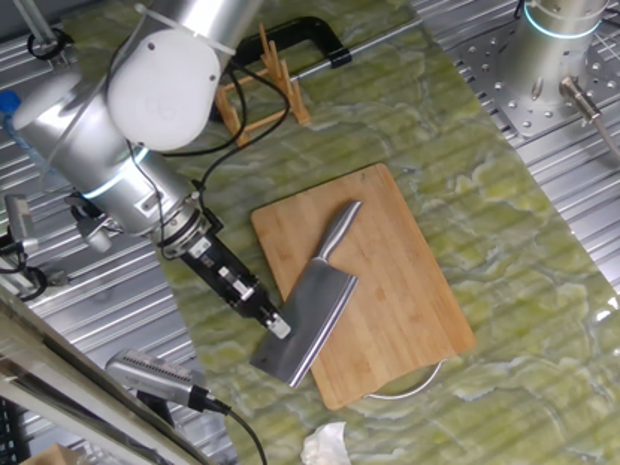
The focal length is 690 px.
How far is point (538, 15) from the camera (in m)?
1.068
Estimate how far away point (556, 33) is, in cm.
107.6
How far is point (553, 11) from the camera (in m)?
1.040
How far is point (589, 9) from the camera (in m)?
1.032
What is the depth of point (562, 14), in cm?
103.8
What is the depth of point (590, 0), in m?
1.014
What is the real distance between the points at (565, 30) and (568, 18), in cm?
2.7
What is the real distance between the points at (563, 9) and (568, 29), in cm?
4.3
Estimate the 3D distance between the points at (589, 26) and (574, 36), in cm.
2.7
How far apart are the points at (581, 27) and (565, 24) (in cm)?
3.0
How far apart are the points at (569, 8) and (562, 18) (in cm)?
2.4
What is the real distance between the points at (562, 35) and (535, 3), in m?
0.066
